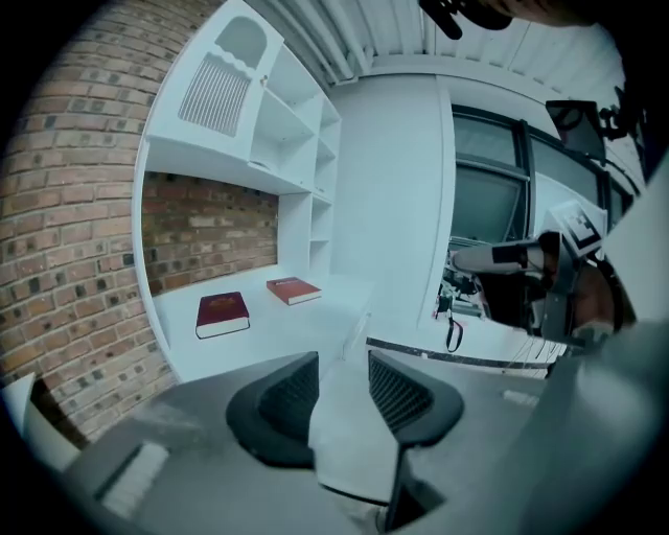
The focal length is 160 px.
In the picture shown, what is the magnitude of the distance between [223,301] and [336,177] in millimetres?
967

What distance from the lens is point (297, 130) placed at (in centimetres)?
61.7

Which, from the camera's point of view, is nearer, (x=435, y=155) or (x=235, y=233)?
(x=235, y=233)

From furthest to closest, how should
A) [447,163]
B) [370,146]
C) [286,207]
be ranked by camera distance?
[370,146] > [447,163] > [286,207]

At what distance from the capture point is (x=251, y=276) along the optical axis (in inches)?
28.83

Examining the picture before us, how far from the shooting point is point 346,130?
1117mm

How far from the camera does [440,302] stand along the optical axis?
4.068 ft

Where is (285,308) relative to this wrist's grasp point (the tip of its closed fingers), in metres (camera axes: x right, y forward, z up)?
(-0.211, 0.463, -0.092)

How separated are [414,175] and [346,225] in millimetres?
676

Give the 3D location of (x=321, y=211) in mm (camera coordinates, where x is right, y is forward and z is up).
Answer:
(-123, 1038, 406)

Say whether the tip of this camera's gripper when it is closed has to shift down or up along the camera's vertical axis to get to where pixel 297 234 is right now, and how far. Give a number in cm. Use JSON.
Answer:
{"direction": "up", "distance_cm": 25.1}

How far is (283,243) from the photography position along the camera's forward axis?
0.879 metres

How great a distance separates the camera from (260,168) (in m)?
0.448

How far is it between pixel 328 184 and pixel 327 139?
1.117 ft

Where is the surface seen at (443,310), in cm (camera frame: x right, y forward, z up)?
(92.1, 122.5, -35.5)

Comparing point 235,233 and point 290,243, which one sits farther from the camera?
point 290,243

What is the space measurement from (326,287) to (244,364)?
583 mm

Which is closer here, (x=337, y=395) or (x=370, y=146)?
(x=337, y=395)

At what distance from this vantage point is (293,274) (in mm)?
893

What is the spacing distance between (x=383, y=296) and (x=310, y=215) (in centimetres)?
89.6

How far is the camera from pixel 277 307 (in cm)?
57.1

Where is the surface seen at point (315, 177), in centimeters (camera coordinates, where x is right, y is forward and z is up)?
(-16.6, 98.0, 64.3)

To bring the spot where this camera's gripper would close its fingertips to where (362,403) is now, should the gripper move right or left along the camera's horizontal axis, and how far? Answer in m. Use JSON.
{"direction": "right", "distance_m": 0.063}

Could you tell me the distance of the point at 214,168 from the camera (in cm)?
39.0

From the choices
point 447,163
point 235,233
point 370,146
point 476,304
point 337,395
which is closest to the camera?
point 337,395

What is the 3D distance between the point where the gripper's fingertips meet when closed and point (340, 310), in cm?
50.8

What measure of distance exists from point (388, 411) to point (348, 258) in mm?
1280
